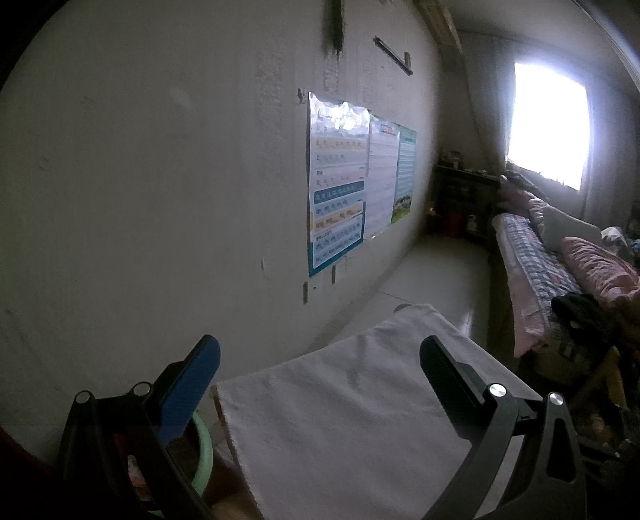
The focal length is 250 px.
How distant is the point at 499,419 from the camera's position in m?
0.049

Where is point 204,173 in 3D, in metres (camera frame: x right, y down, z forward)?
(-0.223, -0.187, 0.405)

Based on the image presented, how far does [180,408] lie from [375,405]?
37.3cm

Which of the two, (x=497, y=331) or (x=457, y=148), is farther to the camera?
(x=457, y=148)

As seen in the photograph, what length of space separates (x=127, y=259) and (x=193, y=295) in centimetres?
16.8

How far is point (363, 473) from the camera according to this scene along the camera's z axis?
0.255 m

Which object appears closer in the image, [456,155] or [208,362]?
[208,362]

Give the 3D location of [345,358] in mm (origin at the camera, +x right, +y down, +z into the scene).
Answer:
(47, 171, 456)

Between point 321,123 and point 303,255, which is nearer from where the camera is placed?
point 321,123

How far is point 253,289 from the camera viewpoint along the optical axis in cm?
61.8

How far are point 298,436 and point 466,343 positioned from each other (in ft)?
1.347

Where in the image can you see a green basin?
(204, 444)

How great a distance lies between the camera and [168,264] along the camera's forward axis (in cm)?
40.0

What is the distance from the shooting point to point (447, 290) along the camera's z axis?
1453 mm

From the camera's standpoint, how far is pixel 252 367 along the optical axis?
2.264 ft

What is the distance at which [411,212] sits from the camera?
168.1 centimetres

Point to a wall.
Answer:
[159, 180]

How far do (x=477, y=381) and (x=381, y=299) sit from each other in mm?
1334

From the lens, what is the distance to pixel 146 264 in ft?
1.178
